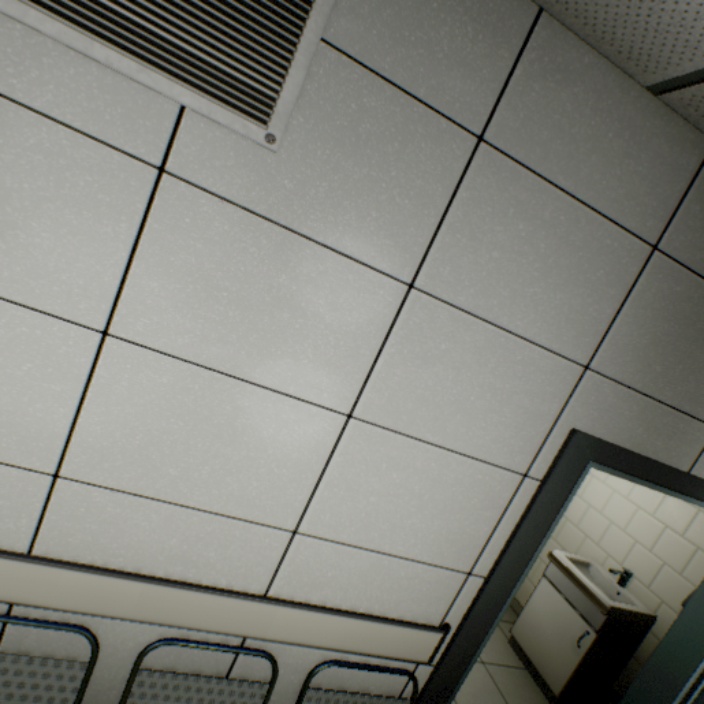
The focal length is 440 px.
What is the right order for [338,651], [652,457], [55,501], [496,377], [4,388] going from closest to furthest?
[4,388] < [55,501] < [496,377] < [338,651] < [652,457]

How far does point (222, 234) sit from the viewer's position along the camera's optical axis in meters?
1.24

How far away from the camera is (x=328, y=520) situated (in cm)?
162

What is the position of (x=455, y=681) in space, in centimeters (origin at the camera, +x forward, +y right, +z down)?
(203, 47, 150)

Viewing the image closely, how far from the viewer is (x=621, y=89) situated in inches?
57.8

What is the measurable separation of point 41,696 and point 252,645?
2.33 ft

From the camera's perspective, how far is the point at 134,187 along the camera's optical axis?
1.14 metres

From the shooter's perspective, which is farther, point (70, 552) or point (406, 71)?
point (70, 552)

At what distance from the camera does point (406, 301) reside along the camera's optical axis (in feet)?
4.79

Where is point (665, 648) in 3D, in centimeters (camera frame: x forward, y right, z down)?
(273, 184, 176)

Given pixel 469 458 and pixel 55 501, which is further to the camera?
pixel 469 458

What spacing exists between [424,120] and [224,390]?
1017mm

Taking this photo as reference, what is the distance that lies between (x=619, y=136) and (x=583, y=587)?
337 cm

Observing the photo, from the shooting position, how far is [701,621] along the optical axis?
8.62ft

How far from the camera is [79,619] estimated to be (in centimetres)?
145

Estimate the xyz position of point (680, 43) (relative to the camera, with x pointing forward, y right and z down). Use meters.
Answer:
(1.24, 0.87, -0.82)

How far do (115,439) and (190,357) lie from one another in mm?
352

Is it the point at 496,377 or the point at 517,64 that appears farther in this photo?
the point at 496,377

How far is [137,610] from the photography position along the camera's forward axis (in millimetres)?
1447

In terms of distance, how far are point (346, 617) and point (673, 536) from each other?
10.5 feet

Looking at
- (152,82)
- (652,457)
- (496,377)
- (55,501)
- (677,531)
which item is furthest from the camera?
(677,531)

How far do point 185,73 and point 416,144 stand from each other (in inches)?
26.2

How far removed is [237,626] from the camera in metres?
1.58
